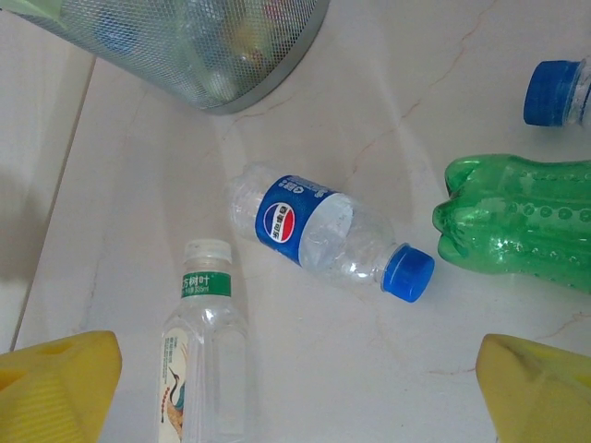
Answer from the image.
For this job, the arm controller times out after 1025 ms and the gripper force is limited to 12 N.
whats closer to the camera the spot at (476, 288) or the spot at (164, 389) the spot at (476, 288)
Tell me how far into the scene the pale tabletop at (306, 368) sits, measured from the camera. roughly 26.5 cm
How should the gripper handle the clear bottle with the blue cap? Grip its body gently to avoid crushing it
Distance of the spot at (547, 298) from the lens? roughly 19.2 cm
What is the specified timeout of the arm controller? 1025 ms
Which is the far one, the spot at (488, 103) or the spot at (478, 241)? the spot at (488, 103)
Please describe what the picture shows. Several empty plastic bottles, including clear ones and a green one, lie on a pale marbled surface near a mesh bin, with two yellow gripper fingers at the lower edges.
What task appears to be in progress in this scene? Collecting empty plastic bottles
